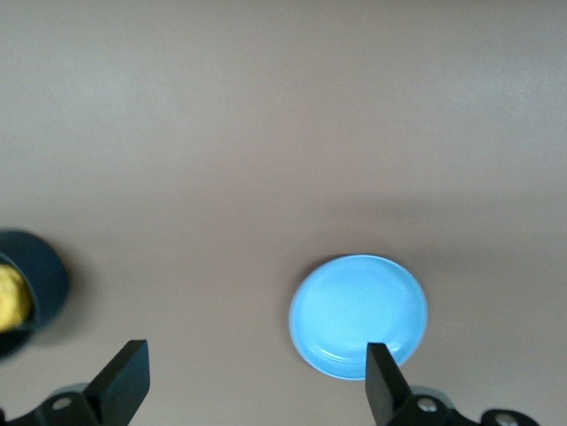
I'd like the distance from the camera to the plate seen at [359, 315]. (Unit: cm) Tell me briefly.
Looks like 54.9 cm.
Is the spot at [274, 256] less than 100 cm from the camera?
yes
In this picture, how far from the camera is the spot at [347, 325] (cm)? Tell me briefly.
About 55.2 cm from the camera.
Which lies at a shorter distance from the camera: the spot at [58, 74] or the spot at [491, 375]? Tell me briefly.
Should be the spot at [58, 74].
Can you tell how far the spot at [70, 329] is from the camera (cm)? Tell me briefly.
The depth is 55.8 cm.
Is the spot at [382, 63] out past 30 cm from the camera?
yes
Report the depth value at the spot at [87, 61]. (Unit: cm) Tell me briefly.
Around 48.6 cm.
